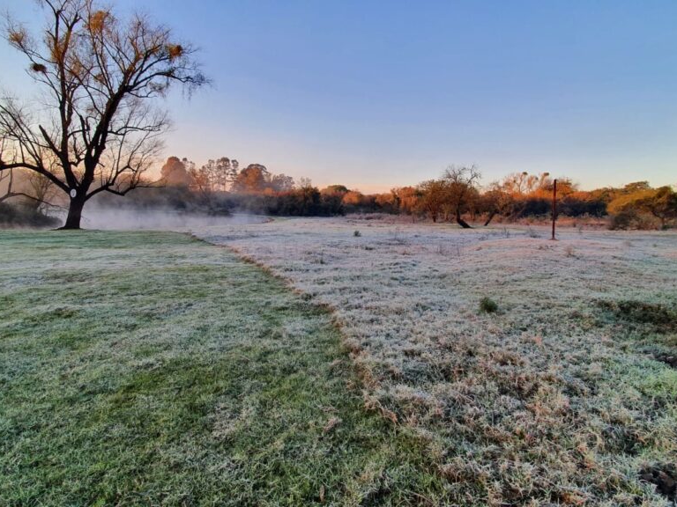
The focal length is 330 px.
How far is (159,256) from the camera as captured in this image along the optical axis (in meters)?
7.36

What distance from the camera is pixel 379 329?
3036 millimetres

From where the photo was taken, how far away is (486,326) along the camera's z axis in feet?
10.0

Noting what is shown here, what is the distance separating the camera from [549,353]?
2.51 m

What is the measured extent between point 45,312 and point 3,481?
267cm

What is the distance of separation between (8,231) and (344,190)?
1535 inches

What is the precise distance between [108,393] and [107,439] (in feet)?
1.56

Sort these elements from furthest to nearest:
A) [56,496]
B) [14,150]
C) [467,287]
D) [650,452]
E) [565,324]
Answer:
1. [14,150]
2. [467,287]
3. [565,324]
4. [650,452]
5. [56,496]

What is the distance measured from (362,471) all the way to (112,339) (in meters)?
2.42

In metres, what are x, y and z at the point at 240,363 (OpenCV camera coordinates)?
(-0.71, 0.80, 2.40)

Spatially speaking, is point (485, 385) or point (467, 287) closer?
point (485, 385)

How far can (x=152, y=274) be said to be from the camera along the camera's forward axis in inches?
210

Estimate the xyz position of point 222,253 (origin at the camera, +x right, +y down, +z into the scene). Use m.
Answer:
(-2.86, -0.01, 8.19)

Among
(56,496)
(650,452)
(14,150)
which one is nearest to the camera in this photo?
(56,496)

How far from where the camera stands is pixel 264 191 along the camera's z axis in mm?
44495

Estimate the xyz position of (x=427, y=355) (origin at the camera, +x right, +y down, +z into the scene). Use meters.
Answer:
(0.66, 0.75, 2.48)

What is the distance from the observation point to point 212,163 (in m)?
52.2

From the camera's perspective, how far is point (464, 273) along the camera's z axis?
567 centimetres

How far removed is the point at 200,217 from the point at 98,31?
1659 centimetres

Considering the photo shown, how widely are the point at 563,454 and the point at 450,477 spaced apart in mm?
526

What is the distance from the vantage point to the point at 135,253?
7.85 meters

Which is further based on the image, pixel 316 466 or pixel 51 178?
pixel 51 178

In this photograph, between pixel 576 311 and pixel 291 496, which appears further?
pixel 576 311
